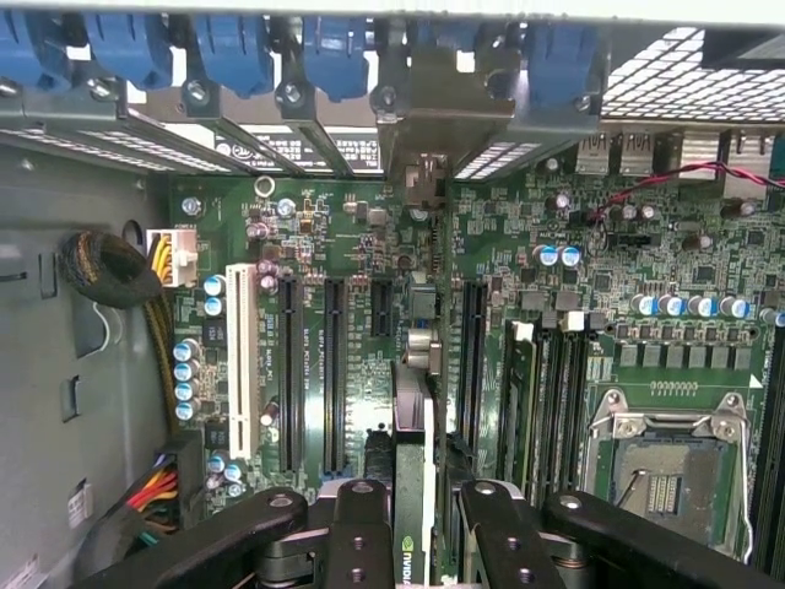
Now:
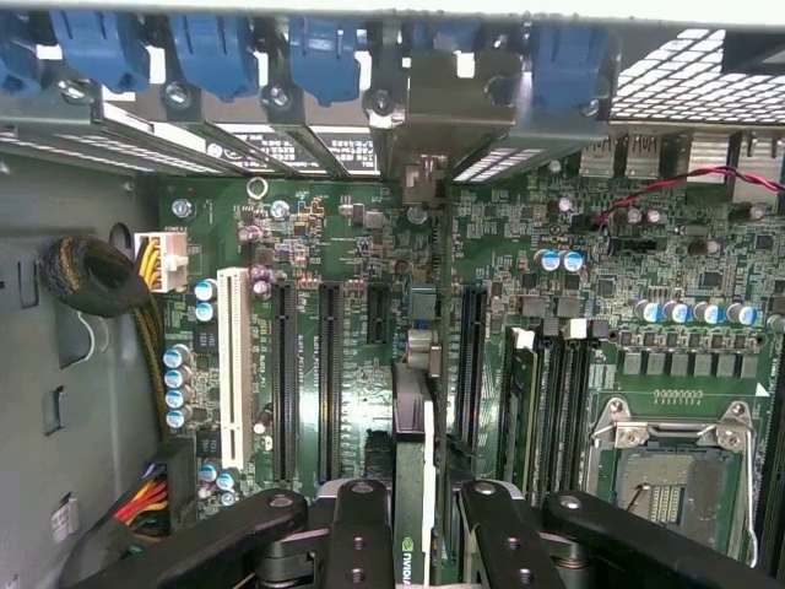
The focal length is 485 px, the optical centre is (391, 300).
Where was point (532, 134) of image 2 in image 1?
[529, 127]
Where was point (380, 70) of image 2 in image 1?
[387, 68]
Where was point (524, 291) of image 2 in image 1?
[523, 286]
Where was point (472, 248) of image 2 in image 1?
[473, 244]
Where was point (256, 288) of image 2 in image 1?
[264, 283]
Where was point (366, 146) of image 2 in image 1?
[369, 146]
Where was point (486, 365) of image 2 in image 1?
[487, 357]
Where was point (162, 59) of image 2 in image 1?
[184, 59]
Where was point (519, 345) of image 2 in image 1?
[518, 337]
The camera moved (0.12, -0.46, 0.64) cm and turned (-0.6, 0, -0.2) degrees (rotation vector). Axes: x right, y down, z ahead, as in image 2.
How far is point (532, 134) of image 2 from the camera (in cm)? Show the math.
Match in image 1: (529, 127)
Lens distortion: small
With the camera's turn undone = (529, 127) rotated by (0.6, 0, 0.2) degrees = (530, 122)
Parallax in y = 122 - 134 = -12 px
Pixels from centre = 122 - 300 = -178 px
Depth = (focal length · move down - pixels from centre · move ahead) / parallax = (485 · (-0.46) - (-178) · 0.64) / (-12) = (-223.1 - (-113.92)) / (-12) = -109.18 / (-12) = 9.1 cm
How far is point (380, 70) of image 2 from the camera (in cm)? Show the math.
Match in image 1: (387, 68)
Lens distortion: small
With the camera's turn undone = (387, 68) rotated by (0.6, 0, 0.2) degrees = (388, 62)
Parallax in x = 388 - 380 = 8 px, too small to triangulate
Depth ≈ 9.3 cm
